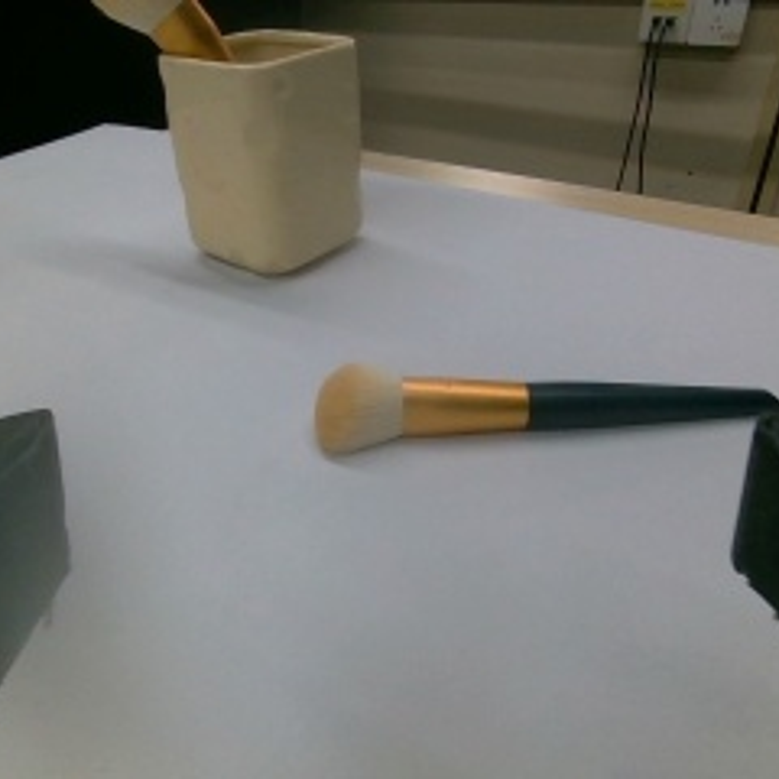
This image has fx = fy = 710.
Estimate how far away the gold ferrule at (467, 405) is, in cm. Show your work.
Actual span ≈ 4.5 cm
Opposite edges: (404, 405), (527, 405)
Apparent span = 527 − 404 = 123 px
Distance = focal length × actual span ÷ apparent span = 710 × 4.5 ÷ 123 = 26.0 cm
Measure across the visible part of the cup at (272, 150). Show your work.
Actual span ≈ 9.6 cm
Opposite edges: (177, 164), (357, 139)
Apparent span = √((357 − 177)² + (164 − 139)²) = 182 px
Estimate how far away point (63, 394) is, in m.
0.303
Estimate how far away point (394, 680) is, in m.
0.184
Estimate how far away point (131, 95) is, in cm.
109.2
